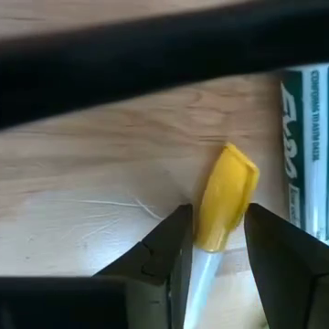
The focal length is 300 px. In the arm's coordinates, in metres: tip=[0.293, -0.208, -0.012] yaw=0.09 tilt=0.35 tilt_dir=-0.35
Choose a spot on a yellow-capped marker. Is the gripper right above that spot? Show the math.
Yellow-capped marker: pixel (221, 203)
Spot straight below the gripper: (221, 218)
Error right in the picture: about -0.002 m
Error up in the picture: about 0.011 m
Picture right, in the arm's axes = (cos(yaw), sin(yaw)) = (cos(0.09), sin(0.09)) = (0.996, 0.090)
Picture up, in the arm's axes = (-sin(yaw), cos(yaw)) = (-0.090, 0.996)
Move = error right * picture right + error up * picture up = -0.002 * (0.996, 0.090) + 0.011 * (-0.090, 0.996) = (-0.003, 0.011) m
Goal = tip + move = (0.293, -0.208) + (-0.003, 0.011) = (0.290, -0.197) m
Length of the move = sqrt((-0.003)^2 + 0.011^2) = 0.011 m
Lined up (within 0.02 m)? 0.011 < 0.02, so yes
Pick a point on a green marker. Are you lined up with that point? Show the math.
Green marker: pixel (310, 137)
Spot straight below the gripper: (221, 218)
Error right in the picture: about 0.022 m
Error up in the picture: about 0.035 m
Picture right, in the arm's axes = (cos(yaw), sin(yaw)) = (cos(0.09), sin(0.09)) = (0.996, 0.090)
Picture up, in the arm's axes = (-sin(yaw), cos(yaw)) = (-0.090, 0.996)
Move = error right * picture right + error up * picture up = 0.022 * (0.996, 0.090) + 0.035 * (-0.090, 0.996) = (0.019, 0.037) m
Goal = tip + move = (0.293, -0.208) + (0.019, 0.037) = (0.312, -0.171) m
Length of the move = sqrt(0.019^2 + 0.037^2) = 0.042 m
Lined up (within 0.02 m)? 0.042 >= 0.02, so no
